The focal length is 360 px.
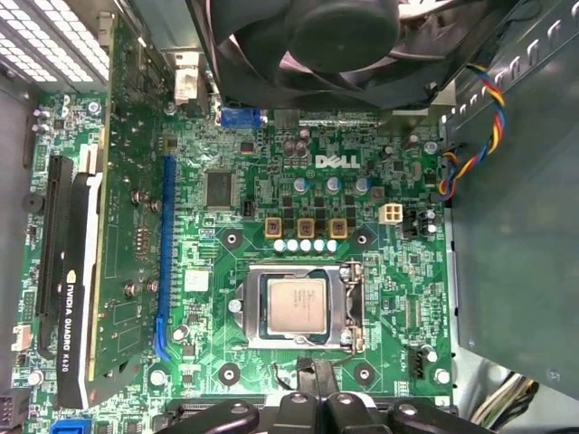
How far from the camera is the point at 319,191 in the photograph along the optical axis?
0.212 metres

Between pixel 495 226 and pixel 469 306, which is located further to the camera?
pixel 469 306

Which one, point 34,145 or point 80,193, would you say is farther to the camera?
point 34,145

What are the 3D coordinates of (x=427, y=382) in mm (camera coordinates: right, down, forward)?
(77, 90, 198)

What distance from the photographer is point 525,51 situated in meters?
0.152

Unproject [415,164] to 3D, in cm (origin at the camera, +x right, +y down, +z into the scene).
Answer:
(7.5, -3.4, 21.3)

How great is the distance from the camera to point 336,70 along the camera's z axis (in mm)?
133

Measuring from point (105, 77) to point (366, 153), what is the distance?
6.13 inches

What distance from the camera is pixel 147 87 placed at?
0.176m

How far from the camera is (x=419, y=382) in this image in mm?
198

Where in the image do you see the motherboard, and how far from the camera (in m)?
(271,180), 0.211 m

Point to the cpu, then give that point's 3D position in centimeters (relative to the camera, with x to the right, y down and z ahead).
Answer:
(297,306), at (0.4, 4.7, 19.7)

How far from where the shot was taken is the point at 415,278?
0.676 feet

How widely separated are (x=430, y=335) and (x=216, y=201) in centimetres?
14.5

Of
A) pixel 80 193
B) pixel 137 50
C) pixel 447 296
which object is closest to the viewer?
pixel 80 193

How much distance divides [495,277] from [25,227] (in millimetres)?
256

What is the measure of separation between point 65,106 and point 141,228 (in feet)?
0.360

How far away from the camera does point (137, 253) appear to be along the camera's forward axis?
16.3cm

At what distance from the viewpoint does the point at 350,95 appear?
0.162 metres
